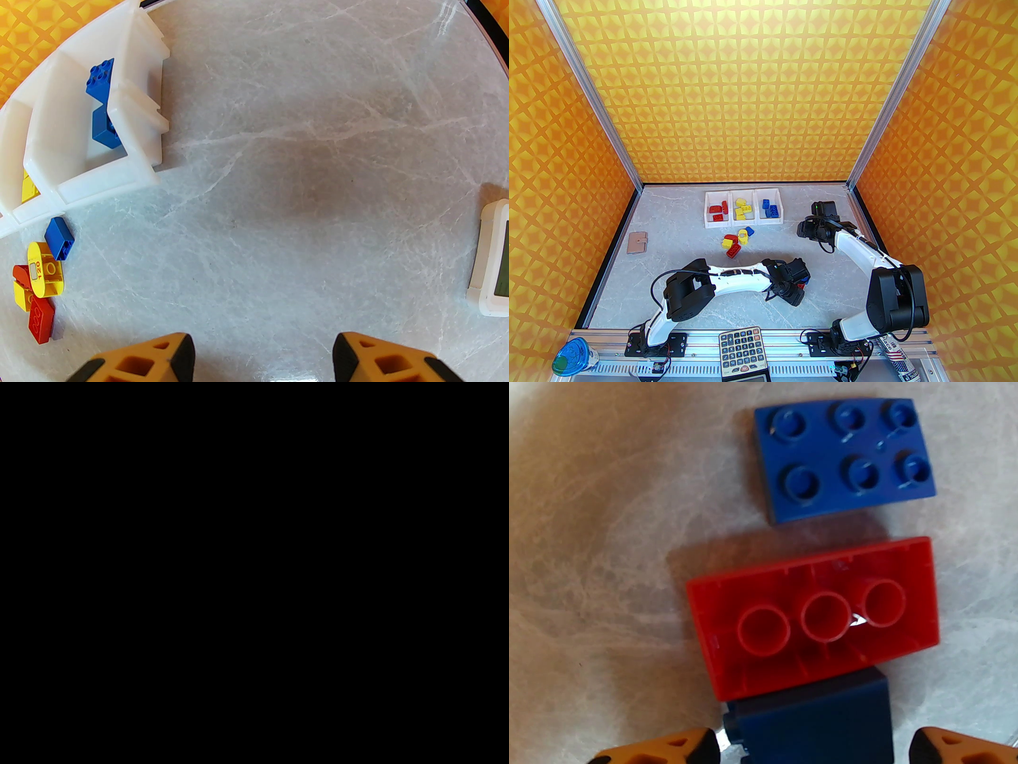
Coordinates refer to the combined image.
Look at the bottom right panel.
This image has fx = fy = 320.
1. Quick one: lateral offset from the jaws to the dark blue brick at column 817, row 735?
Right 0.7 centimetres
